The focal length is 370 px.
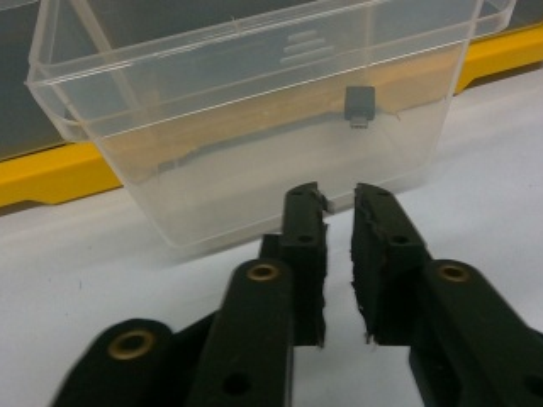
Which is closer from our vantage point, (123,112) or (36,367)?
(123,112)

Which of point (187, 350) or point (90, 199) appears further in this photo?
point (90, 199)

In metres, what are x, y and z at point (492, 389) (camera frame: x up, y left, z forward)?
(-0.024, -0.028, 0.044)

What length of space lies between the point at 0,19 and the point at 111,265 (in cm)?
10.5

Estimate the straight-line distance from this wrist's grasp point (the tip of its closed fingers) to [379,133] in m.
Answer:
0.05

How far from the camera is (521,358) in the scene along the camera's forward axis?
0.158ft

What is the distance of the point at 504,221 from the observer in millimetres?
159

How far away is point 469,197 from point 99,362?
0.549ft

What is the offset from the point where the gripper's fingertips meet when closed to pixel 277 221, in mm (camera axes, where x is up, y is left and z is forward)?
(-1, 16, 57)

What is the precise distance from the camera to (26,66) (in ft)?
0.53

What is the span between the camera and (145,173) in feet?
0.41

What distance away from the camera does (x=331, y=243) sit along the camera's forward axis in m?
0.17

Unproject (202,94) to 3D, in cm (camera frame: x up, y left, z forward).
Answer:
(3.0, 1.8, 10.1)

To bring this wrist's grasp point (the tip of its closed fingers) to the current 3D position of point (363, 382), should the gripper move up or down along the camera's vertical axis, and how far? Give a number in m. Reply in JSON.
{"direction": "down", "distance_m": 0.057}

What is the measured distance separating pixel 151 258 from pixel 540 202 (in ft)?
0.60

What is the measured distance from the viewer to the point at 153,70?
0.09m

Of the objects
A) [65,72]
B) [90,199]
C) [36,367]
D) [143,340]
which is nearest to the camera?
[143,340]

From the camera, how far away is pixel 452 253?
15.4cm

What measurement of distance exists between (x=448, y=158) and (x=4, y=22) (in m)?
0.20

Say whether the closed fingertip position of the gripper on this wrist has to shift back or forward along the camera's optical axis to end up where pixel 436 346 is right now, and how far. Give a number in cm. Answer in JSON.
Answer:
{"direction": "back", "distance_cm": 4.7}

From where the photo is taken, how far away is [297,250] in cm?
7.8

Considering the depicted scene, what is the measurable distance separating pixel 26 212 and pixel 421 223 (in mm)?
203

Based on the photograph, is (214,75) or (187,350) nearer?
(187,350)

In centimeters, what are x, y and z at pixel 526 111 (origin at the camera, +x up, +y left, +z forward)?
(5.3, -14.6, 19.9)

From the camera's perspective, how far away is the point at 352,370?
13.2cm

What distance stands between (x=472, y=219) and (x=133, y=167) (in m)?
0.14

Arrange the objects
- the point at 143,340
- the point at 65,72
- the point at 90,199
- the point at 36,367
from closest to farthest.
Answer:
1. the point at 143,340
2. the point at 65,72
3. the point at 36,367
4. the point at 90,199
